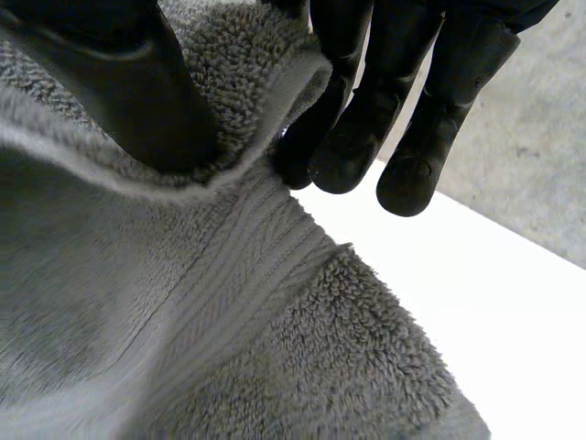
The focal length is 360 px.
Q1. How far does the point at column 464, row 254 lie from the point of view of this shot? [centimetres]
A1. Approximately 43.1 cm

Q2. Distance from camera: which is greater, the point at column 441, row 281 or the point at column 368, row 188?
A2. The point at column 368, row 188

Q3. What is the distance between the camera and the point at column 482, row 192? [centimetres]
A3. Approximately 54.0 cm

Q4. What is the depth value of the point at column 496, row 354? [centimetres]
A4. Approximately 31.6 cm

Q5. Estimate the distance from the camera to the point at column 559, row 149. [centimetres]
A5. Approximately 47.6 cm

